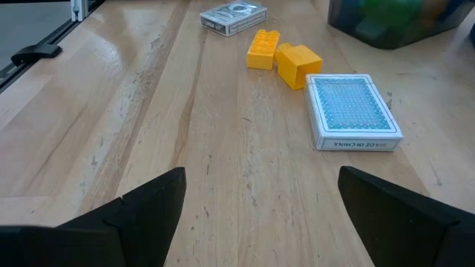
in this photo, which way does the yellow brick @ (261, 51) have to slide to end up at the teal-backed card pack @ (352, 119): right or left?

Right.

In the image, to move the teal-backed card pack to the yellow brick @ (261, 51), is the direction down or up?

Up.

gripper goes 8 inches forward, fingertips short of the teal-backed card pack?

No.

